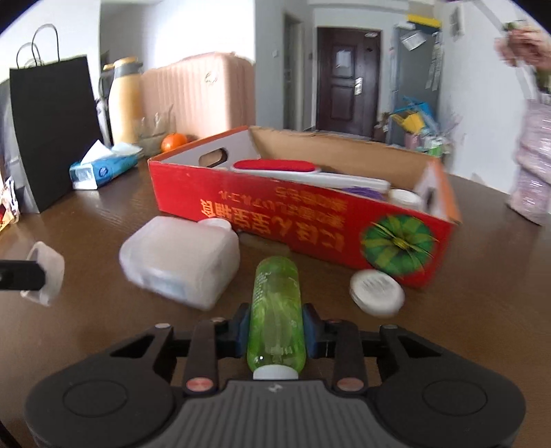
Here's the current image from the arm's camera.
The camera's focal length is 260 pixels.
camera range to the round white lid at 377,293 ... 186 mm
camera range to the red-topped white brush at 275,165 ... 365 mm
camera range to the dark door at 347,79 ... 3747 mm
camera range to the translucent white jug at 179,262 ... 174 mm
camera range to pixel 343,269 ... 222 mm
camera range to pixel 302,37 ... 3076 mm
